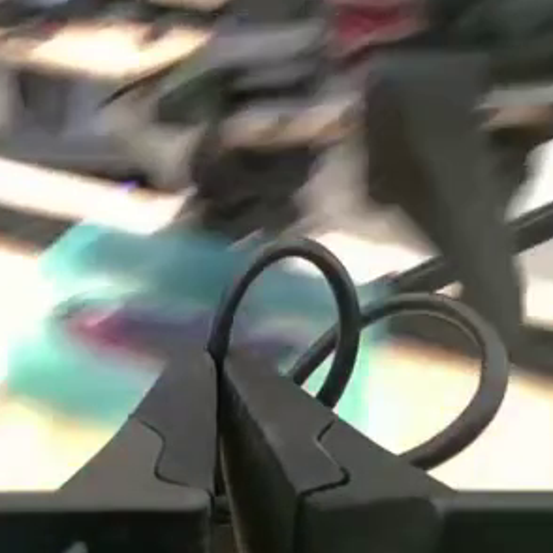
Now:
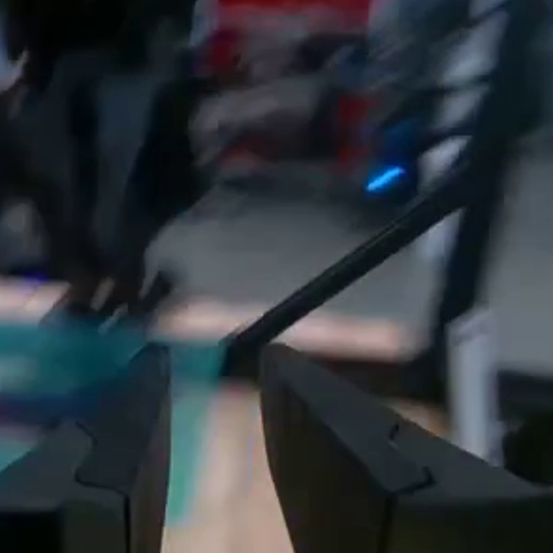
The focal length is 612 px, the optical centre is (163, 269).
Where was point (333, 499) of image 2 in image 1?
on the gripper
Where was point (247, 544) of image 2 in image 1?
hidden
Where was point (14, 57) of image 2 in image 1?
moved
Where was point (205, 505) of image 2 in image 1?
hidden
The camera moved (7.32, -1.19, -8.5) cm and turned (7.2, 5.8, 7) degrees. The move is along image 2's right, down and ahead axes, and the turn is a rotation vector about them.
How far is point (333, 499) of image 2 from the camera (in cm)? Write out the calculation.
Same point in image 1: it moves with the camera, so can't triangulate
Depth ≈ 7.3 cm
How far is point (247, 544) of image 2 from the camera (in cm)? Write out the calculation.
Same point in image 1: hidden, so can't triangulate
Depth ≈ 44.2 cm
